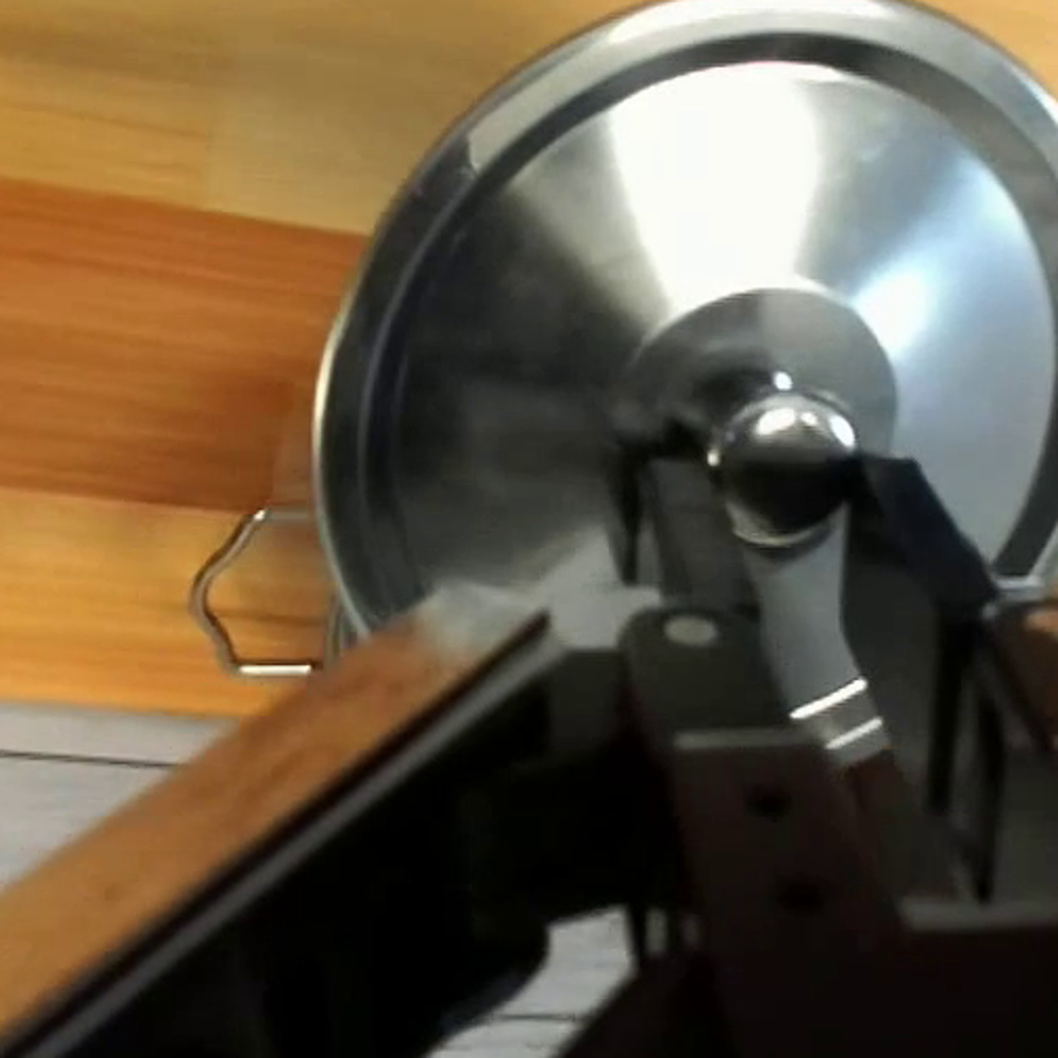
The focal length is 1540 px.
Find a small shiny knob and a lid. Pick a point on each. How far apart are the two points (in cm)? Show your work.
Small shiny knob: at (779, 446), depth: about 17.2 cm
Lid: at (760, 221), depth: about 17.6 cm
Difference across the image: about 2.6 cm
Depth difference = 17.6 - 17.2 = 0.4 cm
Distance = sqrt(difference across the image^2 + depth difference^2) = sqrt(2.6^2 + 0.4^2) = 2.6 cm
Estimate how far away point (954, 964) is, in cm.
8.7
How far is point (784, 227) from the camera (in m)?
0.18
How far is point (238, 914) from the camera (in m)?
0.09
